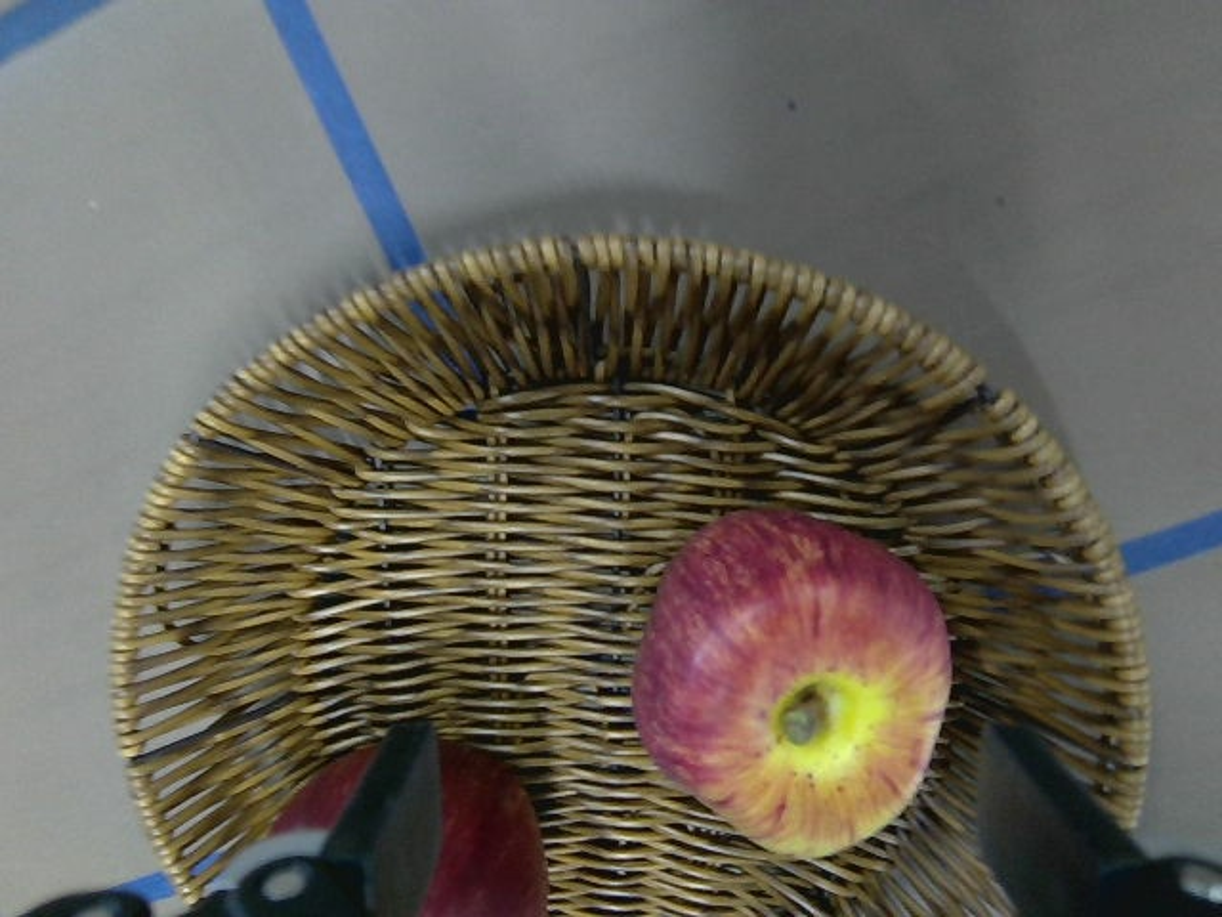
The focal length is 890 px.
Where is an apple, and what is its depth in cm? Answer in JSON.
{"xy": [791, 673], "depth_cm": 17.2}
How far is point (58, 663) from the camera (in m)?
0.264
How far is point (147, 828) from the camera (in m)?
0.229
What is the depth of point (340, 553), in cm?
24.2
